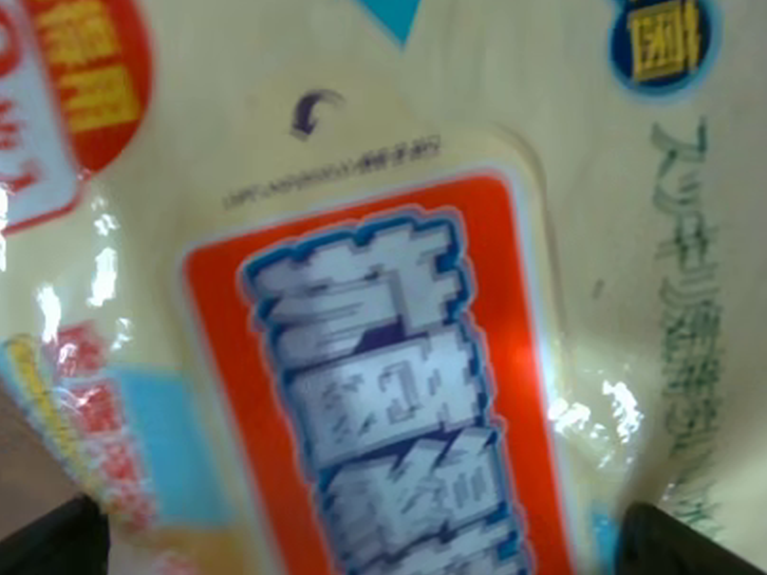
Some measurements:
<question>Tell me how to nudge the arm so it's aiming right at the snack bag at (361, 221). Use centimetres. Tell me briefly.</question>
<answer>Go 0.0 centimeters to the right and 4.8 centimeters up.</answer>
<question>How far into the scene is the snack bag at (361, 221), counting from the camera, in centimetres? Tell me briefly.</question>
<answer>Roughly 7.9 centimeters.</answer>
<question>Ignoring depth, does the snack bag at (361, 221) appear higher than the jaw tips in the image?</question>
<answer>Yes.</answer>
